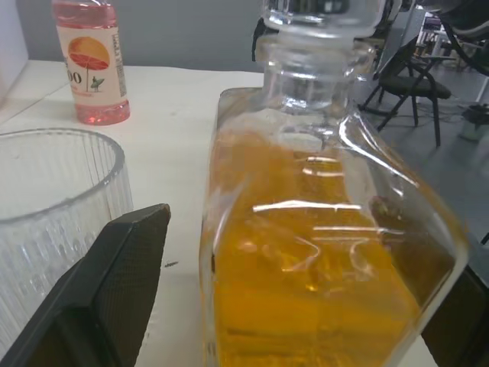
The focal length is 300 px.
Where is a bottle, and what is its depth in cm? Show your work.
Pixel: (87, 23)
Edges: (66, 64), (121, 56)
Size in pixels = √((121 − 66)² + (64 − 56)²) = 56 px
Real size ≈ 5.8 cm
Depth = focal length × real size ÷ size in pixels = 300 × 5.8 ÷ 56 = 31.1 cm
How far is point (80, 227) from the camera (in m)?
0.094
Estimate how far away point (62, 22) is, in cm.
30.7
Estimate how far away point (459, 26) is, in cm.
30.5
